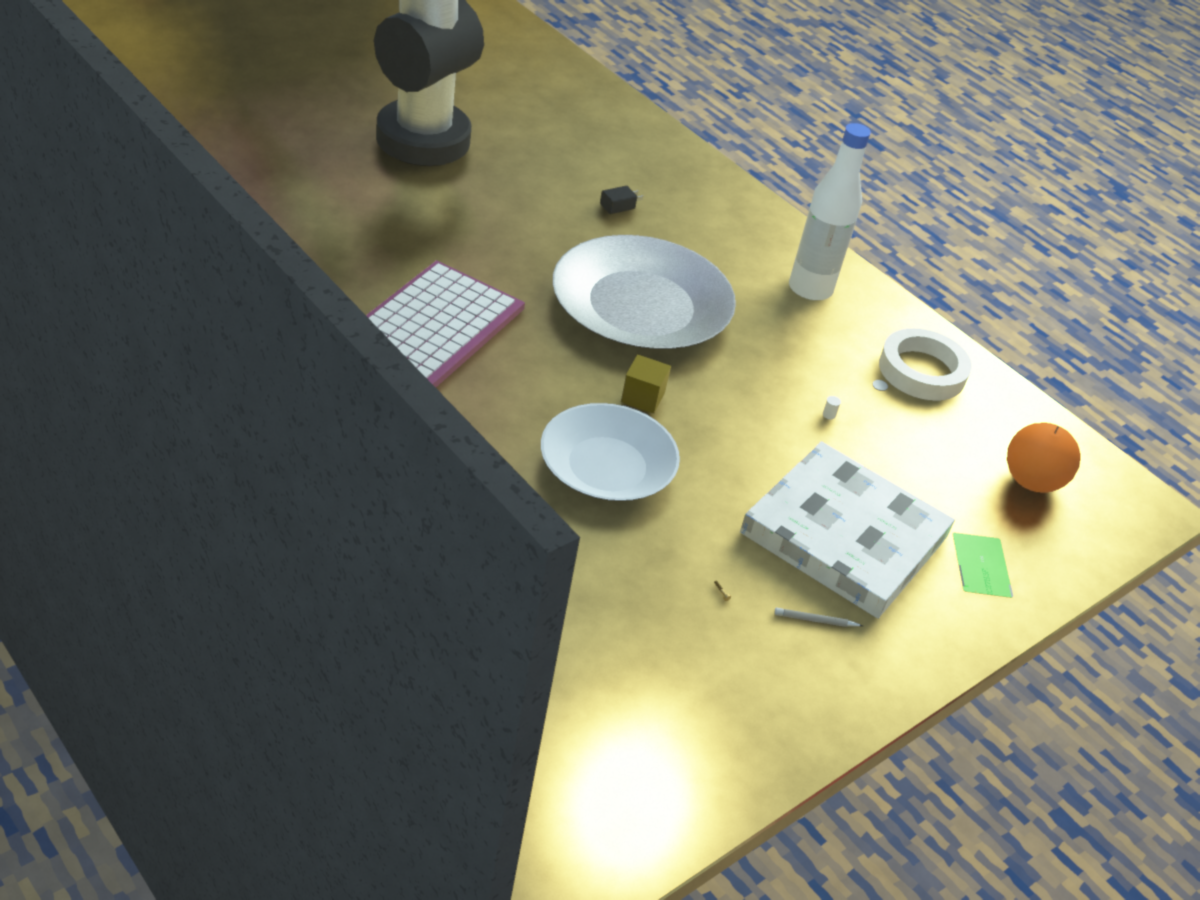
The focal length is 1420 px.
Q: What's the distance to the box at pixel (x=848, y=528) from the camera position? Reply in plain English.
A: 1.48 metres from the camera.
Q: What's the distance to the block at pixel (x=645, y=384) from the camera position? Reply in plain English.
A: 1.59 metres from the camera.
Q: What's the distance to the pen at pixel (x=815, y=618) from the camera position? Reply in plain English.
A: 1.41 metres from the camera.
